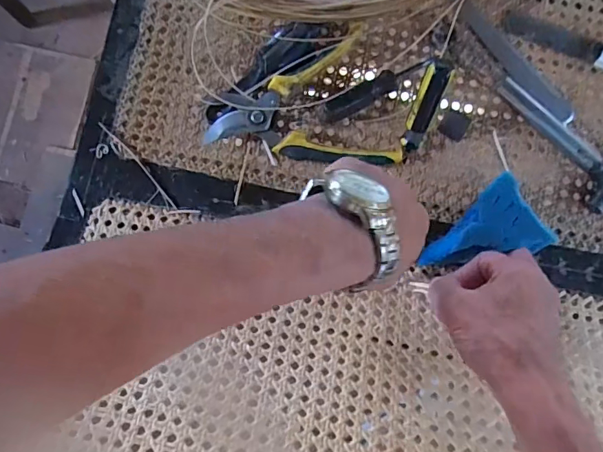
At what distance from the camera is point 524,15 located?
1.521 feet

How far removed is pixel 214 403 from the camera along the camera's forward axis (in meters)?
0.359

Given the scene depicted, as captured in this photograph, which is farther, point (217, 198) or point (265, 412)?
point (217, 198)

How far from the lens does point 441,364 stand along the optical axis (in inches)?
15.28

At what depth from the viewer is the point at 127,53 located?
0.465 metres

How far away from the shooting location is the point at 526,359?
29.0 cm

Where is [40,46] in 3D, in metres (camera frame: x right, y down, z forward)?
(-0.783, -0.540, 1.385)

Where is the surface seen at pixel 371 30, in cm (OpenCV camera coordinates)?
(7.0, -19.4, 45.6)

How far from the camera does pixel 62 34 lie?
54.87 inches

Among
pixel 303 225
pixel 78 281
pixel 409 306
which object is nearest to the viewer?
pixel 78 281

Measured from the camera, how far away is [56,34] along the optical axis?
1.390 metres

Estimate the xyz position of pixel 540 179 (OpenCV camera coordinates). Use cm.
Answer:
(23.0, -4.5, 44.6)

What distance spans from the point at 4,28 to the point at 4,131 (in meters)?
0.310

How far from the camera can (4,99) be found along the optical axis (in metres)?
1.294

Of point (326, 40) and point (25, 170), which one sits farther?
point (25, 170)

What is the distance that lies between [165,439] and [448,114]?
0.379 meters

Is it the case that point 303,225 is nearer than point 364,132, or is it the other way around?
point 303,225

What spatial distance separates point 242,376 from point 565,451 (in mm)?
225

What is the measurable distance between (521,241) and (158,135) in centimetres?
35.1

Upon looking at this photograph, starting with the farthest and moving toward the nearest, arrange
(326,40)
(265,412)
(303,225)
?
(326,40) → (265,412) → (303,225)

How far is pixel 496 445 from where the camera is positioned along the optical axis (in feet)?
1.162

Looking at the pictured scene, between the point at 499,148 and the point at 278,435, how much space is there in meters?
0.330

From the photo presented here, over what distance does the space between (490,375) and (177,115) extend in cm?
36.0
